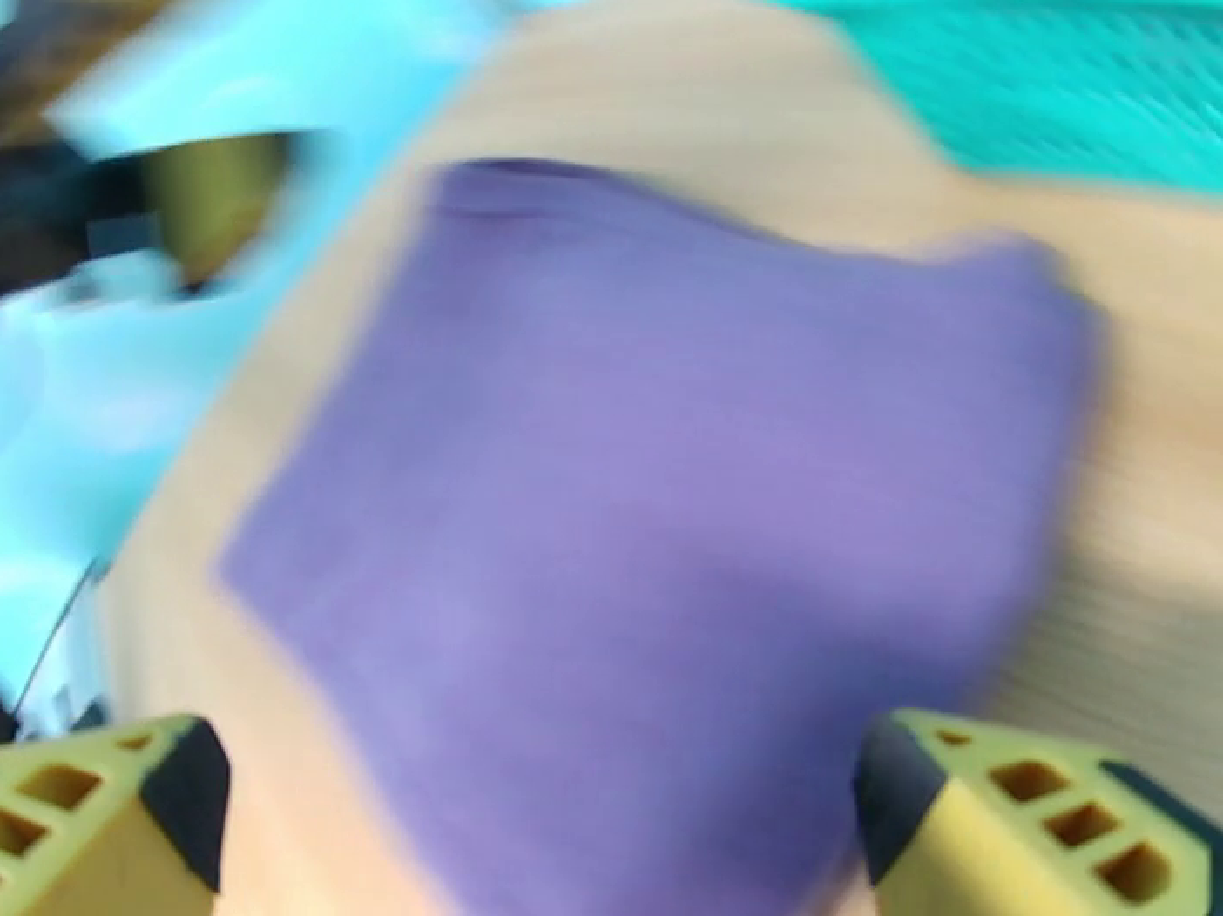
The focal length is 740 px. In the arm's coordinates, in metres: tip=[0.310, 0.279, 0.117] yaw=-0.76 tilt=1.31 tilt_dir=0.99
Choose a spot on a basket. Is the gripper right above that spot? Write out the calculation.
Basket: at (1065, 58)
Spot straight below the gripper: (779, 839)
Offset right in the picture ≈ 0.154 m
Offset up in the picture ≈ 0.138 m
Picture right, in the arm's axes = (cos(yaw), sin(yaw)) = (cos(-0.76), sin(-0.76)) = (0.725, -0.689)
Picture up, in the arm's axes = (-sin(yaw), cos(yaw)) = (0.689, 0.725)
Move = offset right × picture right + offset up × picture up = 0.154 × (0.725, -0.689) + 0.138 × (0.689, 0.725) = (0.207, -0.006) m
New position = tip + move = (0.310, 0.279) + (0.207, -0.006) = (0.517, 0.273) m
Distance to move = √(0.207² + (-0.006)²) = 0.207 m
Lined up (within 0.02 m)? 0.207 ≥ 0.02, so no
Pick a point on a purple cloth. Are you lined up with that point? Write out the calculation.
Purple cloth: at (659, 495)
Spot straight below the gripper: (779, 839)
Offset right in the picture ≈ -0.023 m
Offset up in the picture ≈ 0.122 m
Picture right, in the arm's axes = (cos(yaw), sin(yaw)) = (cos(-0.76), sin(-0.76)) = (0.725, -0.689)
Picture up, in the arm's axes = (-sin(yaw), cos(yaw)) = (0.689, 0.725)
Move = offset right × picture right + offset up × picture up = -0.023 × (0.725, -0.689) + 0.122 × (0.689, 0.725) = (0.067, 0.104) m
New position = tip + move = (0.310, 0.279) + (0.067, 0.104) = (0.377, 0.383) m
Distance to move = √(0.067² + 0.104²) = 0.124 m
Lined up (within 0.02 m)? 0.124 ≥ 0.02, so no
